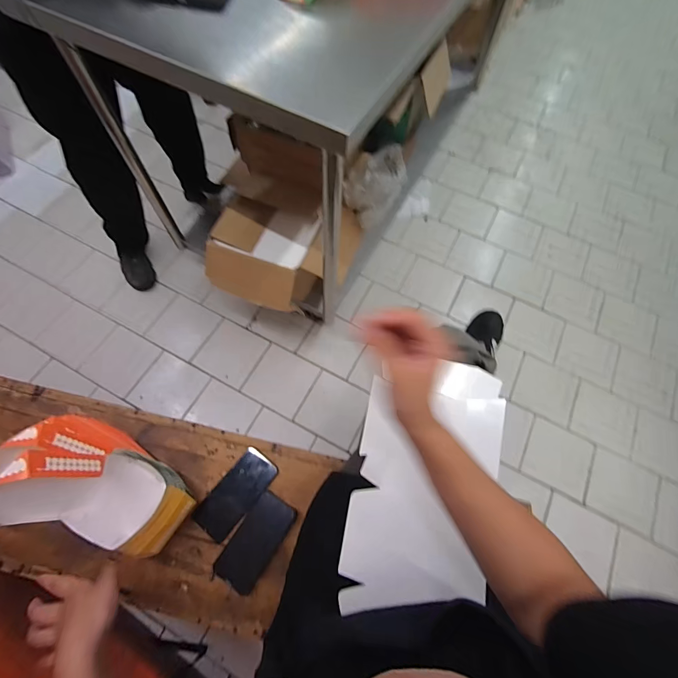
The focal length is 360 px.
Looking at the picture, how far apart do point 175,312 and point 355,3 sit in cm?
105.1

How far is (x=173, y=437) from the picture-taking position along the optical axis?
0.698 meters

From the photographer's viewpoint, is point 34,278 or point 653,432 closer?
point 653,432

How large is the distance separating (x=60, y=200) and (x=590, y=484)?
7.510ft

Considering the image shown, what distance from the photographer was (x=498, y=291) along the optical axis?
1.399m

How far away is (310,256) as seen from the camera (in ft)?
3.336

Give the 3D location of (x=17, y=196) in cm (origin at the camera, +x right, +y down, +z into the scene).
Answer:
(-138.3, -61.2, 153.3)

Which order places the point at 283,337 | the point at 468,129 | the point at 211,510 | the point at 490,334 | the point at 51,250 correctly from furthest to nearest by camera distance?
the point at 468,129 > the point at 51,250 > the point at 283,337 > the point at 490,334 > the point at 211,510

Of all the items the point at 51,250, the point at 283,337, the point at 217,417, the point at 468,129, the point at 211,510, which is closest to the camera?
the point at 211,510

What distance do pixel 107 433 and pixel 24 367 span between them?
874 mm

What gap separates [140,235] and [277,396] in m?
0.830

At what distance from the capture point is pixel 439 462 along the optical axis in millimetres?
330

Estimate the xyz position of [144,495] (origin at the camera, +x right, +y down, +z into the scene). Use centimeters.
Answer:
(-34.2, 27.6, 62.7)

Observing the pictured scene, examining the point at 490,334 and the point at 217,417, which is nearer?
the point at 490,334

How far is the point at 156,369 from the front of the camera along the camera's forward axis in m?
1.236

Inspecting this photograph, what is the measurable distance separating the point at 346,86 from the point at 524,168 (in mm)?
1159

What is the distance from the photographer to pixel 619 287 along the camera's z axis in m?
1.409

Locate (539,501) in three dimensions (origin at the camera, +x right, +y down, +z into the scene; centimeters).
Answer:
(60.8, 49.2, 108.1)

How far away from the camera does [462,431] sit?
18.47 inches

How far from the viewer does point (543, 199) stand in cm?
162.2

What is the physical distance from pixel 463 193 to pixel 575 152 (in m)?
0.686

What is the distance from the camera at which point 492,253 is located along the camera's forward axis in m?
1.473

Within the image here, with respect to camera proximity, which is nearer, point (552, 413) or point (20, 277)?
point (552, 413)
